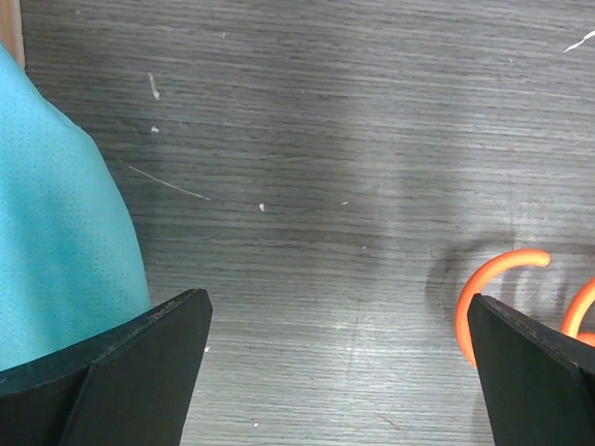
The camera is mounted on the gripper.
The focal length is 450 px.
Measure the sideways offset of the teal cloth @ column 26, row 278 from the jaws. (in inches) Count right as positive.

-4

